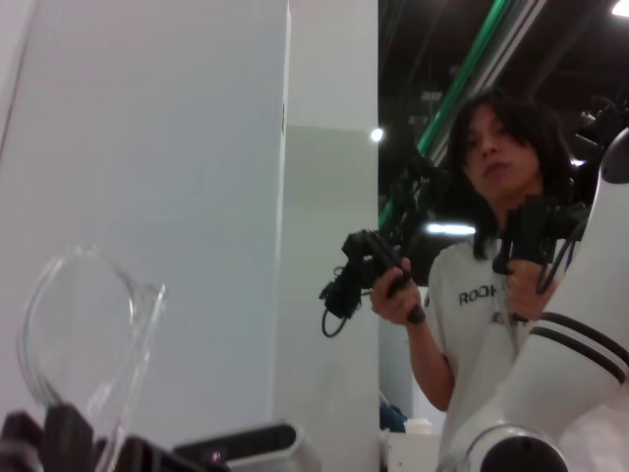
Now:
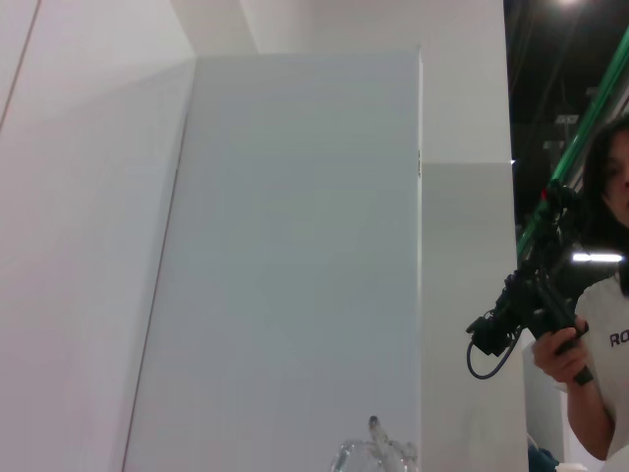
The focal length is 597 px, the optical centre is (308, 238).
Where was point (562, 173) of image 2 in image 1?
[424, 147]
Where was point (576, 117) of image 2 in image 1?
[439, 94]
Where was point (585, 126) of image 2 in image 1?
[447, 102]
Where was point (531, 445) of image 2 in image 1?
[382, 402]
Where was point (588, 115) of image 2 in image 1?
[450, 92]
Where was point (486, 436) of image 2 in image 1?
[341, 393]
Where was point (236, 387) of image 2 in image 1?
[74, 351]
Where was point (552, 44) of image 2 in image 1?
[422, 21]
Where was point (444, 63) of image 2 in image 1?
[318, 25]
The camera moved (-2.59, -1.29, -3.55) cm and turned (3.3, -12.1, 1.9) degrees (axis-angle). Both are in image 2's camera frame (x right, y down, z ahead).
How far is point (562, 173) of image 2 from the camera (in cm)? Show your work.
Match in image 1: (424, 147)
Lens distortion: small
Corrected for the turn = (424, 147) rotated by (-3.3, 12.1, -1.9) degrees = (558, 171)
Parallax in x = 558 − 562 = -4 px, too small to triangulate
Estimated depth ≈ 435.7 cm
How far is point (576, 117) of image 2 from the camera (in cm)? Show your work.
Match in image 1: (439, 94)
Lens distortion: small
Corrected for the turn = (439, 94) rotated by (-3.3, 12.1, -1.9) degrees = (572, 114)
Parallax in x = 572 − 576 = -4 px, too small to triangulate
Estimated depth ≈ 464.7 cm
